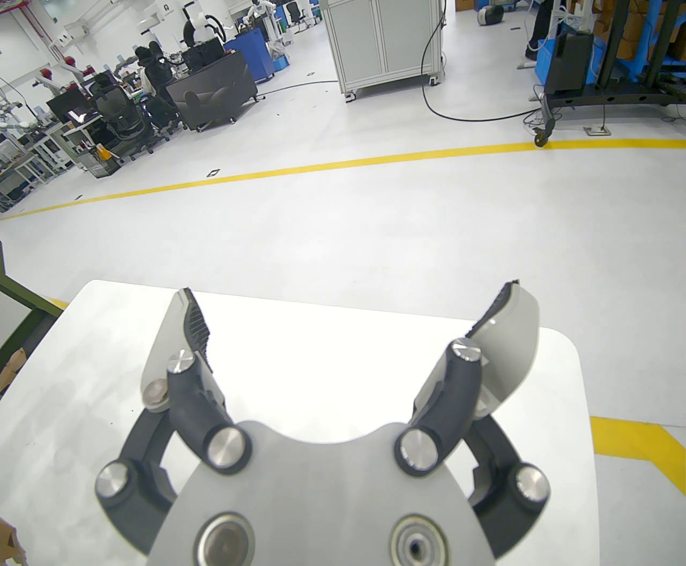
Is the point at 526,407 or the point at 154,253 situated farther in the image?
the point at 154,253

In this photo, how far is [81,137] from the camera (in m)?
2.99

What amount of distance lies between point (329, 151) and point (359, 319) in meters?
1.95

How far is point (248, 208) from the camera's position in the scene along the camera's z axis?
1830mm

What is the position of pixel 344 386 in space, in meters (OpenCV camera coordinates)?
(0.014, 0.149, 0.318)

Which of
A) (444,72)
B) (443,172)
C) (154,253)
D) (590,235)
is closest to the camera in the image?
(590,235)

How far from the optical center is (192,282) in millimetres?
1495

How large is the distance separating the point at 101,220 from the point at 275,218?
2.12 m

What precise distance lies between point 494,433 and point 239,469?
0.252 feet

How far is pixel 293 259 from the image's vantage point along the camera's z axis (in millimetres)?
1379

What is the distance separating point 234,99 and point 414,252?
9.719ft

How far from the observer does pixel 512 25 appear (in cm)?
294.9

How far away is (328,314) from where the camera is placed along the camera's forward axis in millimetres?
388

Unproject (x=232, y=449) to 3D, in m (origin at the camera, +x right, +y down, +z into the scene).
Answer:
(-0.022, 0.040, 0.054)

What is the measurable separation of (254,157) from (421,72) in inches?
66.86

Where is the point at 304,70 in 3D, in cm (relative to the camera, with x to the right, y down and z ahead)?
(-43.8, -307.8, 386.7)

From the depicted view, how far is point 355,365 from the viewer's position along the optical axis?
13.02 inches

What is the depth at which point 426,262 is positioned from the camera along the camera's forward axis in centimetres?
112.2

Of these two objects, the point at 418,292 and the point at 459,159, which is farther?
the point at 459,159

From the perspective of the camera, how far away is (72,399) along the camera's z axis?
0.42 metres

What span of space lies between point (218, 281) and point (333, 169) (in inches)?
43.05

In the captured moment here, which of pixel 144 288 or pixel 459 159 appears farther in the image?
pixel 459 159

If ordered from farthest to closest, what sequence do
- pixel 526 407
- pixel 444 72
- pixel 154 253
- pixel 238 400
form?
pixel 444 72, pixel 154 253, pixel 238 400, pixel 526 407
